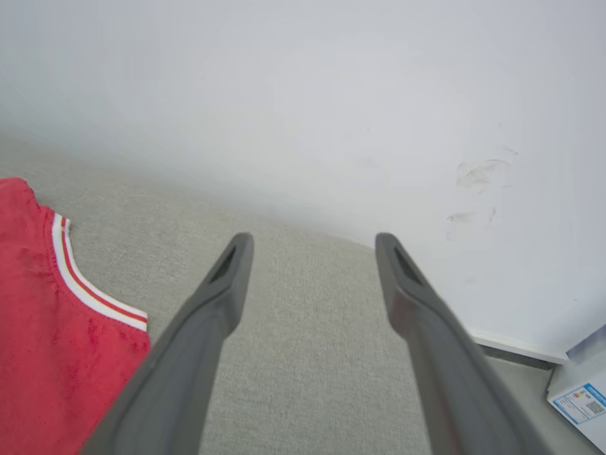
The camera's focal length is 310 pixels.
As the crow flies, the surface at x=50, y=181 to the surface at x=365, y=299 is 404 mm.
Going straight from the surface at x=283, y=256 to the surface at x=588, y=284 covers 693 mm.
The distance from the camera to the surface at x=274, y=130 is 513 mm.
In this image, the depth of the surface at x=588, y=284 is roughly 635 mm.
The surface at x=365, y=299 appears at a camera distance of 373 mm.
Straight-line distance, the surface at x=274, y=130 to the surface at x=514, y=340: 780 mm.
